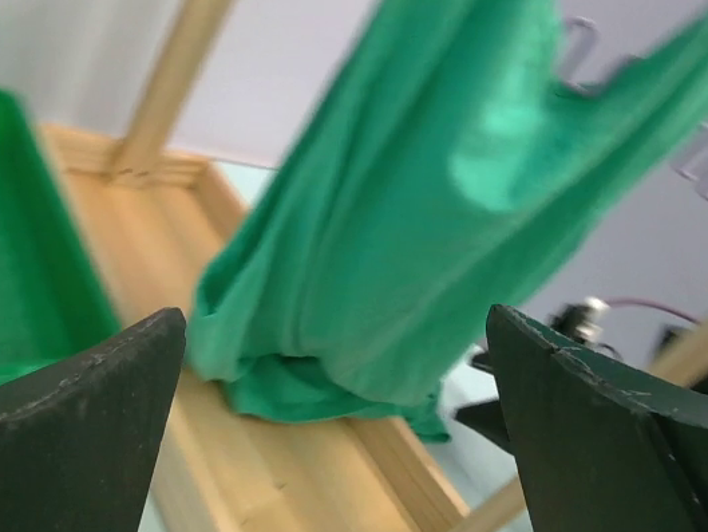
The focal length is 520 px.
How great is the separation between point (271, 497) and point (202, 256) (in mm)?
298

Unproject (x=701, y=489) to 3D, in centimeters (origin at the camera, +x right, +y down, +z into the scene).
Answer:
(4.1, 2.7, 6.3)

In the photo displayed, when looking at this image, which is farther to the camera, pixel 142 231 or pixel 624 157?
pixel 142 231

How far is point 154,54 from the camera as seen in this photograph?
27.08 inches

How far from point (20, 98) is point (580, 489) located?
0.627m

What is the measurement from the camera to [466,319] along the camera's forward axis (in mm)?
404

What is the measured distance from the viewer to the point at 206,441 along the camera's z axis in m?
0.422

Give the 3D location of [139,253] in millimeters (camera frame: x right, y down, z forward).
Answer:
(-229, -13, 551)

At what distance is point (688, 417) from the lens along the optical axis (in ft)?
0.234

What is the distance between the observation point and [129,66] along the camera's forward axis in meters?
0.676

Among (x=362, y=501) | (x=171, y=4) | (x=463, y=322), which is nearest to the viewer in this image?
(x=463, y=322)

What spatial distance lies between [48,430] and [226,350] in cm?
28.5

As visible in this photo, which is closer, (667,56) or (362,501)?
(667,56)

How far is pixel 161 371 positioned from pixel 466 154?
19.4cm

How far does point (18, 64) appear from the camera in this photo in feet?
1.940

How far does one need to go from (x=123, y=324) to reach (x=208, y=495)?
0.145 meters

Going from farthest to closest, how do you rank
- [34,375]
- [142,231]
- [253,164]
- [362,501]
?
1. [253,164]
2. [142,231]
3. [362,501]
4. [34,375]

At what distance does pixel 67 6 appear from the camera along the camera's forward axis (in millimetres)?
580

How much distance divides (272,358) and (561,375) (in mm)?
423

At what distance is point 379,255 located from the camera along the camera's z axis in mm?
326

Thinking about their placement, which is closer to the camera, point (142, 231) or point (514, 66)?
point (514, 66)

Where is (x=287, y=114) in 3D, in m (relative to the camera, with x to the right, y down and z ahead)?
(-0.119, -0.269, 0.920)

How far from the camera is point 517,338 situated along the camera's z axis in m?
0.127
